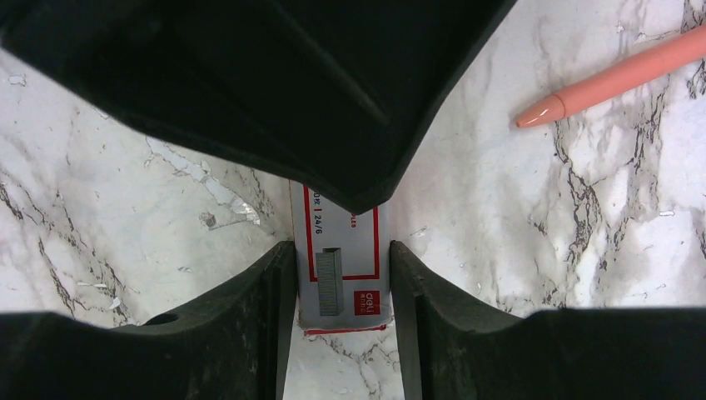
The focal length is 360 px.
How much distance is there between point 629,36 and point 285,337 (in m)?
0.173

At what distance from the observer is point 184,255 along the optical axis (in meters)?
0.152

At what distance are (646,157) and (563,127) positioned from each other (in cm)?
4.0

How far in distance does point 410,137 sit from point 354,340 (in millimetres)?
115

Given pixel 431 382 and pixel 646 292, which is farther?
pixel 646 292

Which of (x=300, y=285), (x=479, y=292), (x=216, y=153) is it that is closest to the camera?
(x=216, y=153)

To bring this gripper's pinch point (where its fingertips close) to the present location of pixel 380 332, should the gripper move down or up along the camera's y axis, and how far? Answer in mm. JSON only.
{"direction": "down", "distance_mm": 40}

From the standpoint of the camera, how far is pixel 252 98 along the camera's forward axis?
6.1cm

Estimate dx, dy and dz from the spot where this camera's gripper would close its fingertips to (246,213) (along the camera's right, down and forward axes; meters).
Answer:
(-0.040, -0.014, 0.000)

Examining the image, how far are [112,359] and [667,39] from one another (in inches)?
7.80

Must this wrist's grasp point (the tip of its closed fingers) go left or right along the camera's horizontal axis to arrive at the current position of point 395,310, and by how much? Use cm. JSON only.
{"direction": "right", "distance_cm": 2.0}

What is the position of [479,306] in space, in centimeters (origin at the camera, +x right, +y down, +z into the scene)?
(2.7, 2.3, 8.0)

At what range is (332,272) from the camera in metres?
0.138

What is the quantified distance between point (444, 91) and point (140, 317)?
0.524 feet

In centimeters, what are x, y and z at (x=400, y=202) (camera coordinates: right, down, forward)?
(1.9, 0.0, 15.1)

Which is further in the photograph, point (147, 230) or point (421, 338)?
point (147, 230)

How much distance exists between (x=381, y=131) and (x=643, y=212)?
0.480 ft

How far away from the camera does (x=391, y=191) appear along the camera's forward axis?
0.097m

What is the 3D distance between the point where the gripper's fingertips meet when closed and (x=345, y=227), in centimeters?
1.7

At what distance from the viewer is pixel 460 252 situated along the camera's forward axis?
157 mm

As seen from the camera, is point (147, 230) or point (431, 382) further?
point (147, 230)

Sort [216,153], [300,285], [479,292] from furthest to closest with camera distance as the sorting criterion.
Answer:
[479,292]
[300,285]
[216,153]

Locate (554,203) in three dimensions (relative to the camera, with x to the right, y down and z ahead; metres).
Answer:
(0.085, 0.001, 0.154)

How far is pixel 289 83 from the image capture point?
61 millimetres

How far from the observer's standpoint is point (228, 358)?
0.228ft

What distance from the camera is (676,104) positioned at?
0.146 m

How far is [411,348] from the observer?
8.9cm
